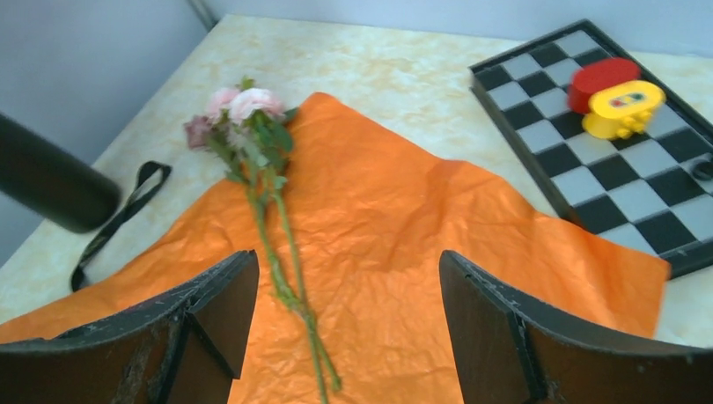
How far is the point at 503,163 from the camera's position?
45.2 cm

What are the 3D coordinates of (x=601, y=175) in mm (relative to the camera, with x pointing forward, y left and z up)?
(373, -242, 26)

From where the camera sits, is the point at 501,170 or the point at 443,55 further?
the point at 443,55

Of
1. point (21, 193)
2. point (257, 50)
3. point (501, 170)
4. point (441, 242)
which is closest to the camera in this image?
point (441, 242)

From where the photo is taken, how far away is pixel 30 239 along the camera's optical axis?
61.4cm

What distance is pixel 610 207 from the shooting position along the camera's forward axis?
1.167 ft

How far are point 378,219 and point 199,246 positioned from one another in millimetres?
247

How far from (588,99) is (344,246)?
0.31 meters

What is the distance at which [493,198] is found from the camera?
40.2 cm

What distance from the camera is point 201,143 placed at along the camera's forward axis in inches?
23.26

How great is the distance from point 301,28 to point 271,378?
1.979 feet

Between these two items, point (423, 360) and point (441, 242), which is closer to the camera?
point (423, 360)

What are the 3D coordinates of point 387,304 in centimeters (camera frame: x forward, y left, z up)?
(39.9, -3.3, -10.7)

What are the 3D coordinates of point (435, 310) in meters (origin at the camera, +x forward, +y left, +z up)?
(0.380, -0.079, -0.109)

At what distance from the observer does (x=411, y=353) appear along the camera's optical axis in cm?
37.0

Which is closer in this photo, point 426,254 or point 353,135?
point 426,254

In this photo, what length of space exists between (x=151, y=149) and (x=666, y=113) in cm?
71.9

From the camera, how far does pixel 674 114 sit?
38.4 centimetres

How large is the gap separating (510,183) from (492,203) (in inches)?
2.15

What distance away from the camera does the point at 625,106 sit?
36.8 centimetres

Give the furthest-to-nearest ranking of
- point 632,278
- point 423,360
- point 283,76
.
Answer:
point 283,76, point 423,360, point 632,278

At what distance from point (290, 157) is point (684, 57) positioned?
51.3 centimetres

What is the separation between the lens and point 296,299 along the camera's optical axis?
0.42 m
